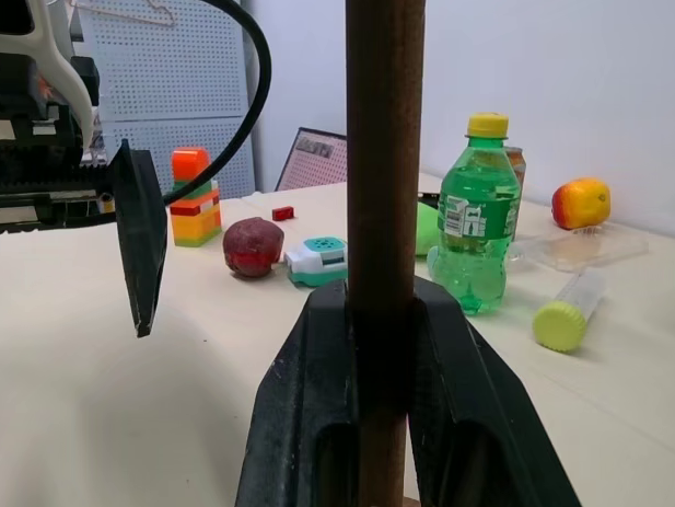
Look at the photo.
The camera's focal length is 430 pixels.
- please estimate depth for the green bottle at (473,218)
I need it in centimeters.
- Around 33.8 centimeters.
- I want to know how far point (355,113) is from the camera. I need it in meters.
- The camera is 0.071 meters from point (355,113).
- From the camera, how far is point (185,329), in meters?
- 0.336 meters or so.
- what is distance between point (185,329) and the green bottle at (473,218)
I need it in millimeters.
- My estimate is 241 millimeters.
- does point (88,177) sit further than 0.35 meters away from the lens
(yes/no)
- No.
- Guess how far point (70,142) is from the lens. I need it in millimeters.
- Around 151 millimeters.
